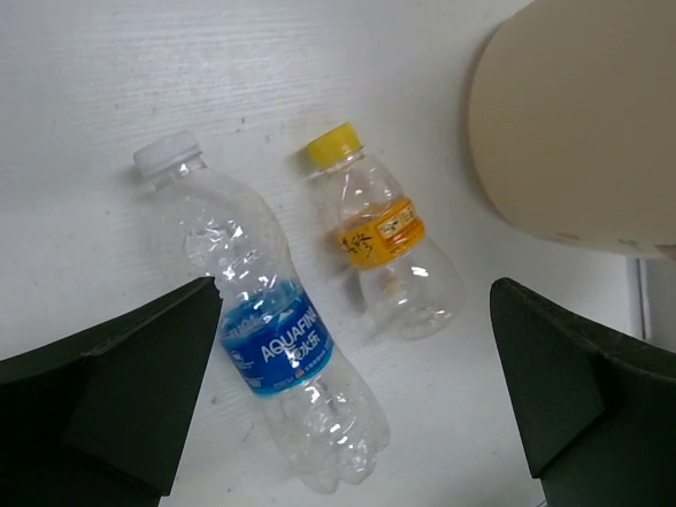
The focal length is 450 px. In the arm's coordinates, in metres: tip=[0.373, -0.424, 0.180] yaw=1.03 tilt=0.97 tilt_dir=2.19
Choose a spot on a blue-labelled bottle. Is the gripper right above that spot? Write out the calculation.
Blue-labelled bottle: pixel (325, 417)
Going straight down, the gripper lands at: (255, 262)
Gap right in the image ≈ 0.046 m
Gap up in the image ≈ -0.102 m
Image right, in the arm's axes = (cos(yaw), sin(yaw)) = (cos(1.03), sin(1.03)) = (0.515, 0.857)
Image up, in the arm's axes = (-sin(yaw), cos(yaw)) = (-0.857, 0.515)
Move = gap right * image right + gap up * image up = 0.046 * (0.515, 0.857) + (-0.102) * (-0.857, 0.515) = (0.111, -0.013) m
Goal = tip + move = (0.373, -0.424) + (0.111, -0.013) = (0.484, -0.437) m
Length of the move = sqrt(0.111^2 + (-0.013)^2) = 0.112 m
Lined up (within 0.02 m)? 0.112 >= 0.02, so no
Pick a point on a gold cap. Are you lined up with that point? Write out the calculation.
Gold cap: pixel (328, 150)
Going straight down, the gripper lands at: (255, 262)
Gap right in the image ≈ 0.046 m
Gap up in the image ≈ 0.066 m
Image right, in the arm's axes = (cos(yaw), sin(yaw)) = (cos(1.03), sin(1.03)) = (0.515, 0.857)
Image up, in the arm's axes = (-sin(yaw), cos(yaw)) = (-0.857, 0.515)
Move = gap right * image right + gap up * image up = 0.046 * (0.515, 0.857) + 0.066 * (-0.857, 0.515) = (-0.033, 0.073) m
Goal = tip + move = (0.373, -0.424) + (-0.033, 0.073) = (0.340, -0.351) m
Length of the move = sqrt((-0.033)^2 + 0.073^2) = 0.080 m
Lined up (within 0.02 m)? 0.080 >= 0.02, so no
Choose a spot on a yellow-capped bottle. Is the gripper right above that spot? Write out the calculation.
Yellow-capped bottle: pixel (409, 282)
Going straight down, the gripper lands at: (255, 262)
Gap right in the image ≈ 0.099 m
Gap up in the image ≈ -0.017 m
Image right, in the arm's axes = (cos(yaw), sin(yaw)) = (cos(1.03), sin(1.03)) = (0.515, 0.857)
Image up, in the arm's axes = (-sin(yaw), cos(yaw)) = (-0.857, 0.515)
Move = gap right * image right + gap up * image up = 0.099 * (0.515, 0.857) + (-0.017) * (-0.857, 0.515) = (0.066, 0.076) m
Goal = tip + move = (0.373, -0.424) + (0.066, 0.076) = (0.439, -0.348) m
Length of the move = sqrt(0.066^2 + 0.076^2) = 0.101 m
Lined up (within 0.02 m)? 0.101 >= 0.02, so no
